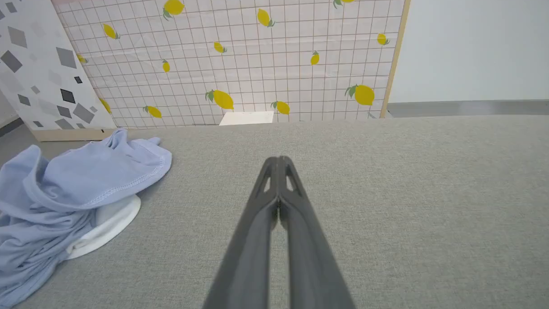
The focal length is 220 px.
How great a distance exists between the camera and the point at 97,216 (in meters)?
0.252

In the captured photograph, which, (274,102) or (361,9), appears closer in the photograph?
(361,9)

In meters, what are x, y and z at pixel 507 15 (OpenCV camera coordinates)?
(0.887, -0.527, 0.788)

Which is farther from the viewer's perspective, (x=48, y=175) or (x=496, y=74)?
(x=496, y=74)

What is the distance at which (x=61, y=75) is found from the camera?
851 mm

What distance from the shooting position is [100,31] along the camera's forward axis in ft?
2.448

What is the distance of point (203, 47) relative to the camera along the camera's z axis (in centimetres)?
77.3

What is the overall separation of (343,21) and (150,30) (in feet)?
2.155

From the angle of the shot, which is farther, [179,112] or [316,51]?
[179,112]

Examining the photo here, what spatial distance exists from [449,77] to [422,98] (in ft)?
0.434

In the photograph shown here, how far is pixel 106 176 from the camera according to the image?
241 millimetres

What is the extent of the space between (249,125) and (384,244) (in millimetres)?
303

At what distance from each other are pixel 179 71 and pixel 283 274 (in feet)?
2.769

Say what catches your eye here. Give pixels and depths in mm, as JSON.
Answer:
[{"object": "garment", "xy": [68, 192], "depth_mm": 215}]

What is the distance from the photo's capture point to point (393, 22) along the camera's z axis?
69.0 centimetres

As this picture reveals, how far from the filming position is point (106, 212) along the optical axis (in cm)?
25.6

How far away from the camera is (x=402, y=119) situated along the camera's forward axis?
16.80 inches

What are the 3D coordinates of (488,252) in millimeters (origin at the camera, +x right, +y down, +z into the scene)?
(212, 97, 216)
